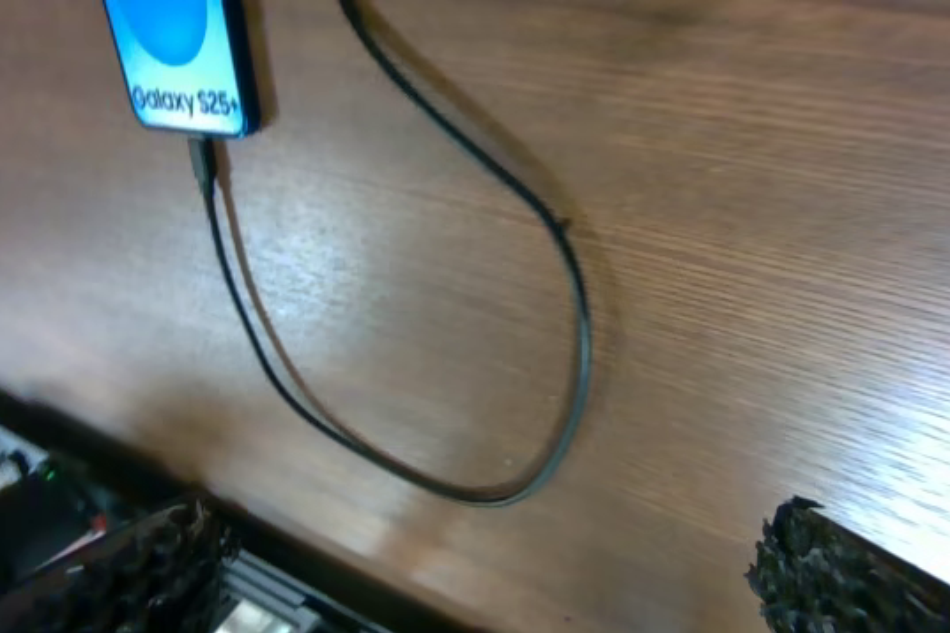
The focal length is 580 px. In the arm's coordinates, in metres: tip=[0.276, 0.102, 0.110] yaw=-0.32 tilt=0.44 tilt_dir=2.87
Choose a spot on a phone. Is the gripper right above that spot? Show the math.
Phone: pixel (181, 41)
Spot straight below the gripper: (654, 278)
Error right in the image ≈ -0.200 m
Error up in the image ≈ 0.073 m
Image right, in the arm's axes = (cos(yaw), sin(yaw)) = (cos(-0.32), sin(-0.32)) = (0.949, -0.315)
Image up, in the arm's axes = (-sin(yaw), cos(yaw)) = (0.315, 0.949)
Move = error right × image right + error up × image up = -0.200 × (0.949, -0.315) + 0.073 × (0.315, 0.949) = (-0.167, 0.132) m
New position = tip + move = (0.276, 0.102) + (-0.167, 0.132) = (0.109, 0.234) m
Length of the move = √((-0.167)² + 0.132²) = 0.213 m
Lined up (within 0.02 m)? 0.213 ≥ 0.02, so no
